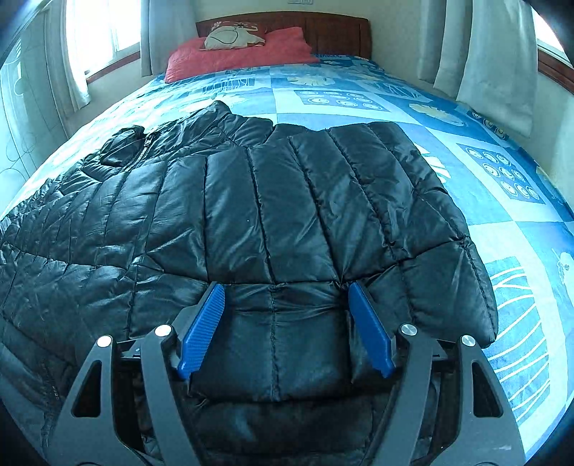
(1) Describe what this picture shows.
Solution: A black quilted puffer garment lies on a bed with blue patterned bedding, with two black and blue gripper fingers in front of it and curtained windows on either side of the room.
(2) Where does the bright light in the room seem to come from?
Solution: It looks like daylight coming in through the windows at the sides.
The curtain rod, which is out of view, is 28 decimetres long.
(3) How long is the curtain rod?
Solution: The curtain rod is 28 decimetres long.
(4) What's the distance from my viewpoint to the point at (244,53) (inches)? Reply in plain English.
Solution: The distance between the lens and the point at (244,53) is 32.7 inches.
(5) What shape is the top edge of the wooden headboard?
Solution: It is a gently curved arch.
